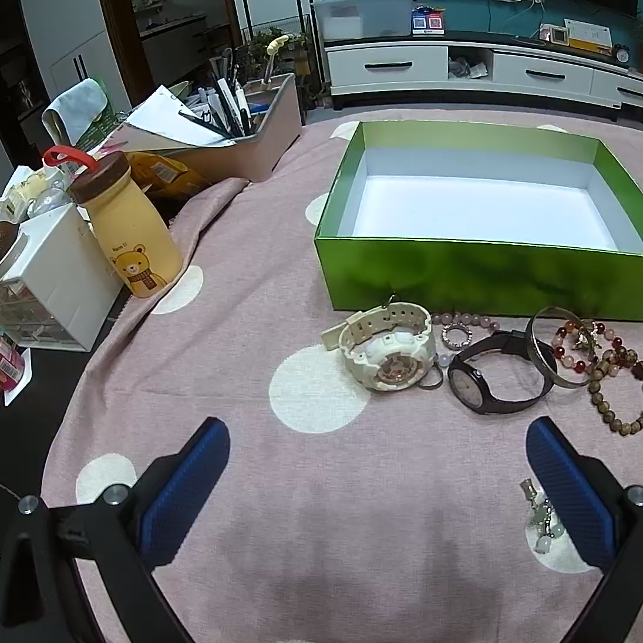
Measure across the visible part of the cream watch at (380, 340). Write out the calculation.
Physical size: about 6.1 cm
Edges: (370, 309), (397, 391)
Apparent size = sqrt((397 - 370)^2 + (391 - 309)^2) = 86 px
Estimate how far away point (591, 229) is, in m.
0.324
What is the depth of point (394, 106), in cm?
166.7
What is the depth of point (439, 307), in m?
0.268
